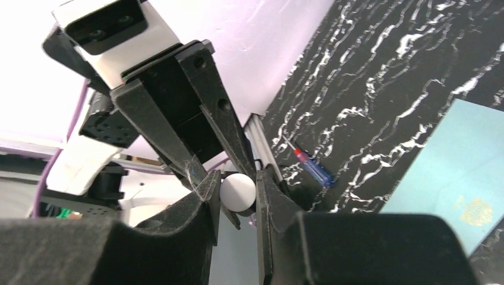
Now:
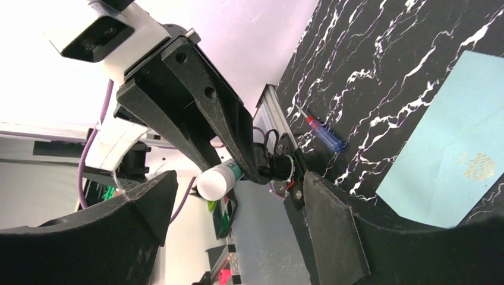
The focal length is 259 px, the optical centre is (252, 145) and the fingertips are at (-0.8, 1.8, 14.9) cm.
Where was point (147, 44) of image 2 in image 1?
[157, 46]
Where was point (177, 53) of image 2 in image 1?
[196, 57]
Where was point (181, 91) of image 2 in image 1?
[184, 103]
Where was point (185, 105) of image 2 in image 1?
[183, 121]
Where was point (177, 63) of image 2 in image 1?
[194, 67]
